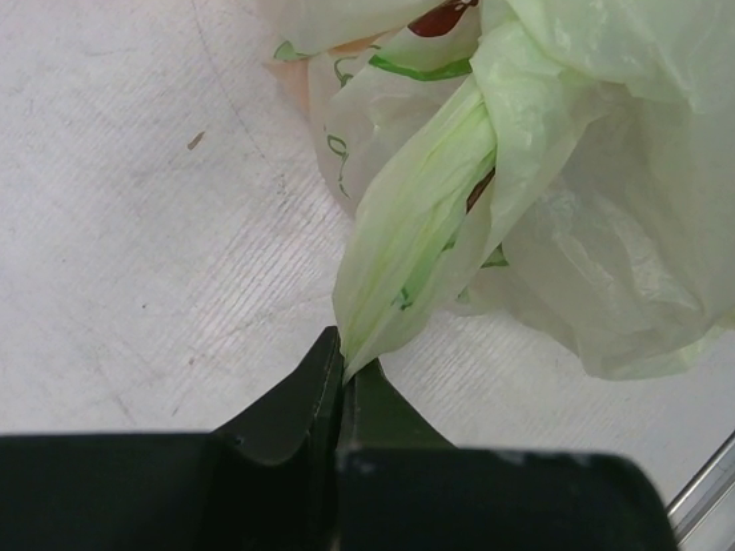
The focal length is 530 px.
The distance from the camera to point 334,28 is 18.4 cm.
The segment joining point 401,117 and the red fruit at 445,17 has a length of 3.2 cm.
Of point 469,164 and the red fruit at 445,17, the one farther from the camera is the red fruit at 445,17.
